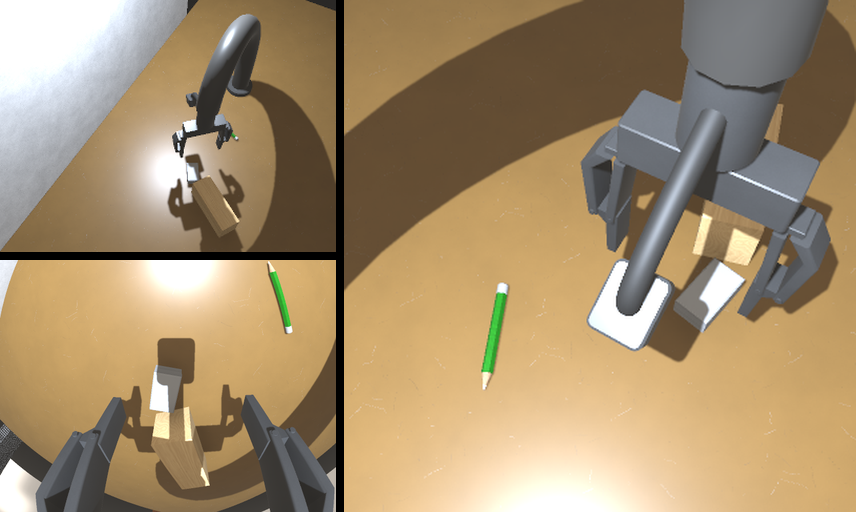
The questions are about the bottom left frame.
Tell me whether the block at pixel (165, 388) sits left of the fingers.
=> Yes
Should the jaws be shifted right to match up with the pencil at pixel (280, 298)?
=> Yes
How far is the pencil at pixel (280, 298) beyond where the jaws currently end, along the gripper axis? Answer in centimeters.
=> 9 cm forward.
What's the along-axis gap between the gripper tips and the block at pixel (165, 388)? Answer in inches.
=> Roughly 3 in.
